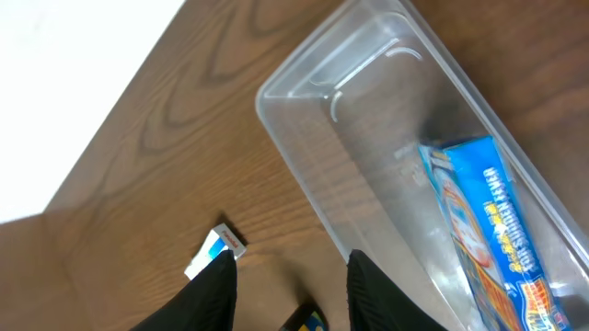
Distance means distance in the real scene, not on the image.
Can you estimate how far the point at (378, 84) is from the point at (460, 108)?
roughly 0.075m
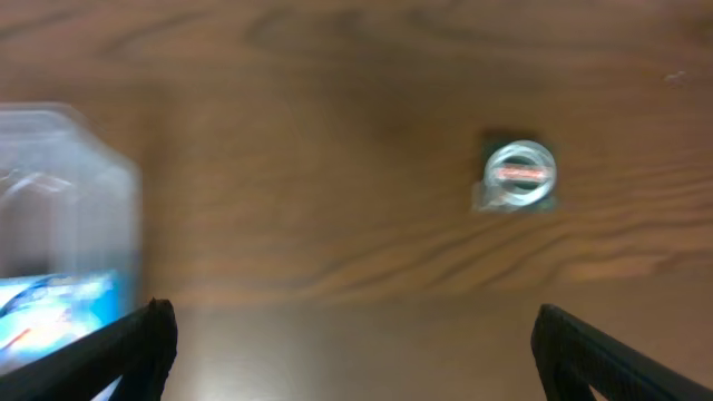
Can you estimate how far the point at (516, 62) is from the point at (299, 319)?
roughly 0.333m
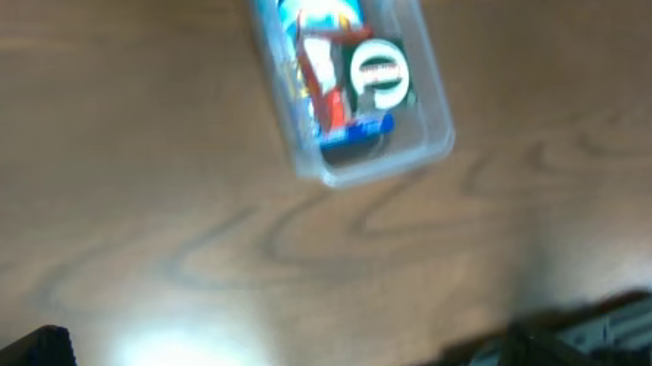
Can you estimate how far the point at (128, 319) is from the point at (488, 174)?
roughly 0.408m
